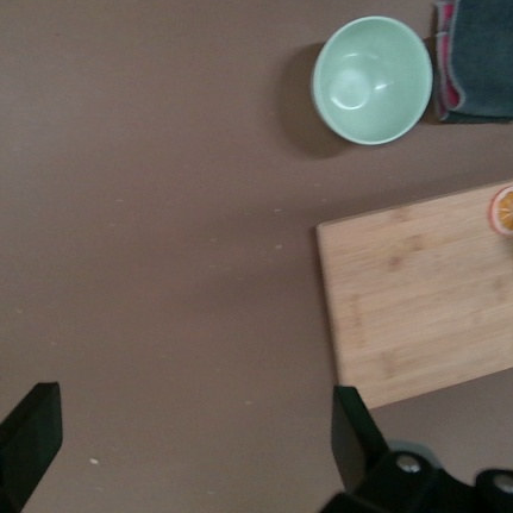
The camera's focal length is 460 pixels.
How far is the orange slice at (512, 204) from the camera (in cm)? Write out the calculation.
Actual size ≈ 5.7 cm
Edges: (512, 186), (512, 235)
Size in pixels = 235 − 186 = 49 px
Depth = focal length × actual size ÷ size in pixels = 460 × 5.7 ÷ 49 = 53.5 cm
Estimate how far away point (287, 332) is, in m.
0.535
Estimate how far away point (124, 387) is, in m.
0.516
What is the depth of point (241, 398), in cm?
54.1
